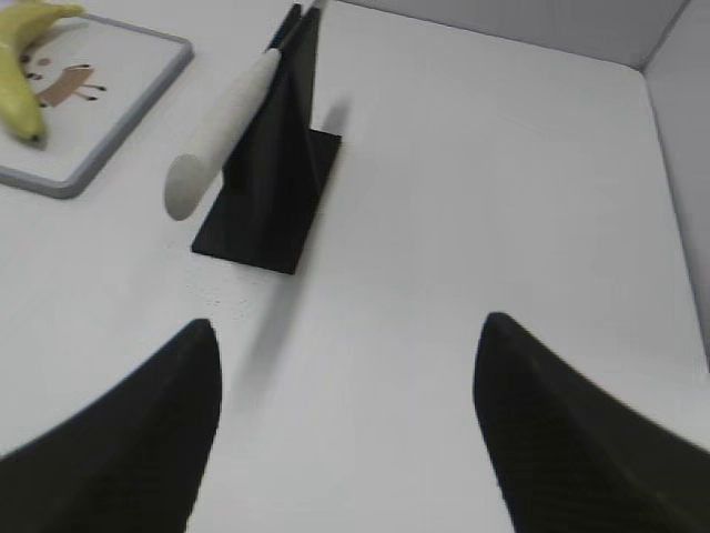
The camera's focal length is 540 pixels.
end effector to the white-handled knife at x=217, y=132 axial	16.9 cm
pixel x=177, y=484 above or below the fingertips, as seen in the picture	below
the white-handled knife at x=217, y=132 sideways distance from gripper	6.3 cm to the left
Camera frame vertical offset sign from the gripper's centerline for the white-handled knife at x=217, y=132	up
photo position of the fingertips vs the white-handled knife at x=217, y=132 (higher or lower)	lower
